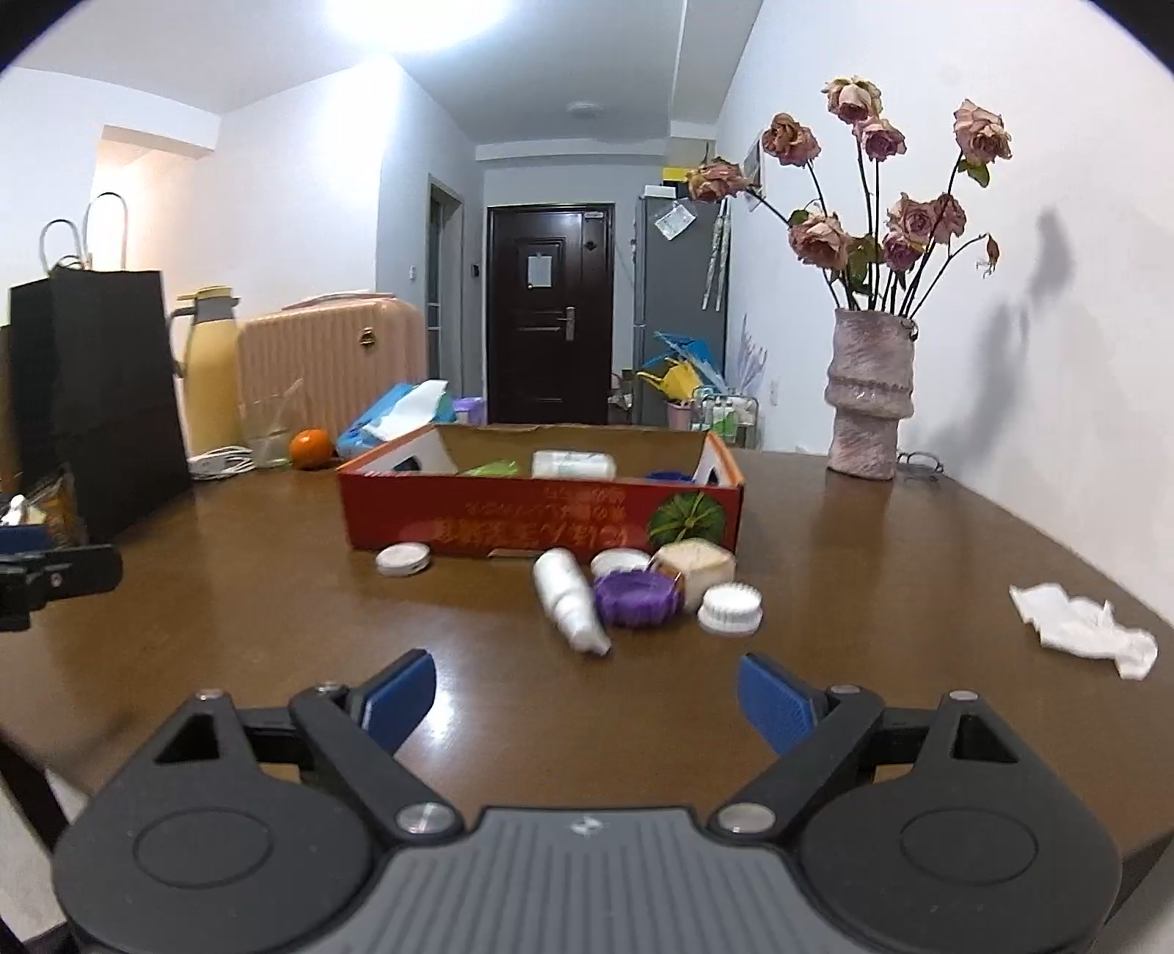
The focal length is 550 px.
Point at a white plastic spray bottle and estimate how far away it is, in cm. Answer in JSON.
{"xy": [569, 599], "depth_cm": 32.7}
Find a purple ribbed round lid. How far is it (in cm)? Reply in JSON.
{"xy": [635, 596], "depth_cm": 33.6}
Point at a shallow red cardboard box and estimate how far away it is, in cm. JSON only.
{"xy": [514, 525], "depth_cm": 42.1}
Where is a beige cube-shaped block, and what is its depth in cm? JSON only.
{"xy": [695, 563], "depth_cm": 35.9}
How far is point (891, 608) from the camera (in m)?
0.362
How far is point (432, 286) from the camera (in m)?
3.699
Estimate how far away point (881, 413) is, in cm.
67.2
